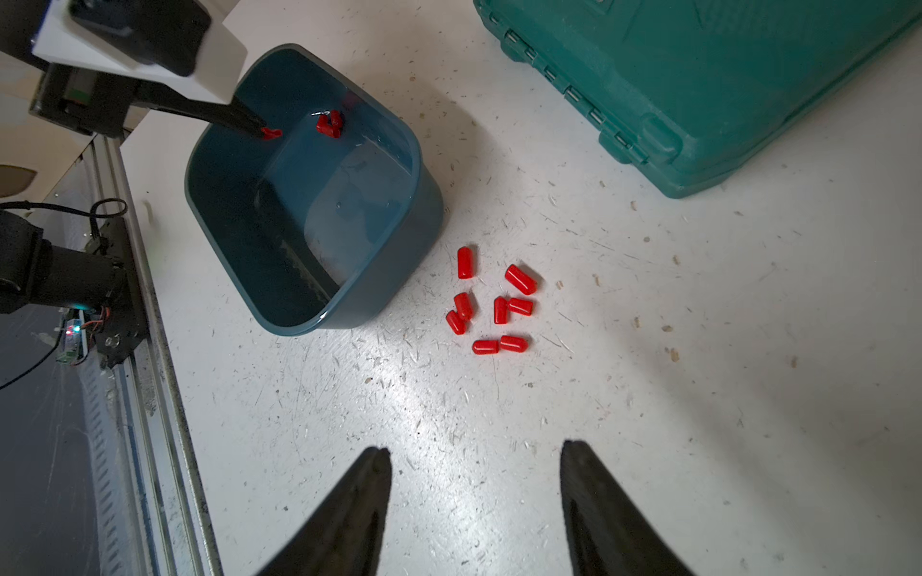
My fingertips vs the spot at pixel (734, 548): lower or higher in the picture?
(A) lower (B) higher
B

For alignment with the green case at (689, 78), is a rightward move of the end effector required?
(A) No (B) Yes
B

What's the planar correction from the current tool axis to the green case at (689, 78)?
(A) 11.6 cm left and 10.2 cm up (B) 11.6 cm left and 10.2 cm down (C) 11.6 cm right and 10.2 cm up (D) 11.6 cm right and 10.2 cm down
C

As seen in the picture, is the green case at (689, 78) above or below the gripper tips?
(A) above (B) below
A

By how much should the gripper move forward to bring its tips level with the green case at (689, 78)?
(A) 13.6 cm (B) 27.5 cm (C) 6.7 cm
A

